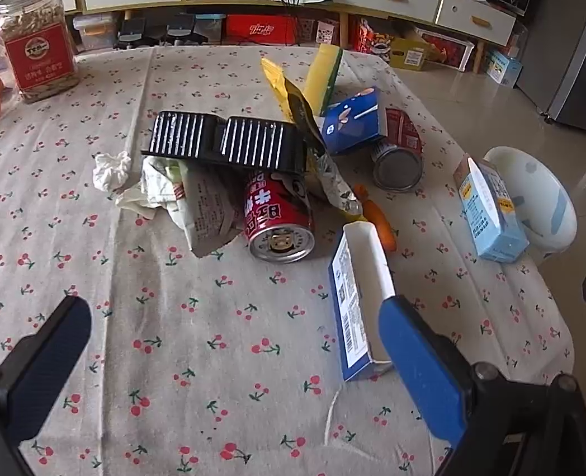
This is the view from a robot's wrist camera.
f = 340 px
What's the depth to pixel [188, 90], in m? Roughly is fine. 0.39m.
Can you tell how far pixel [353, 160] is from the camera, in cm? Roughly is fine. 35cm.
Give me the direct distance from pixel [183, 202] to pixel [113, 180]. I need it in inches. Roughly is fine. 4in.
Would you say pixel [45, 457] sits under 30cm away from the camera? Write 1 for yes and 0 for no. 1
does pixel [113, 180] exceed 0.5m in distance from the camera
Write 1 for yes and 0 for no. 0
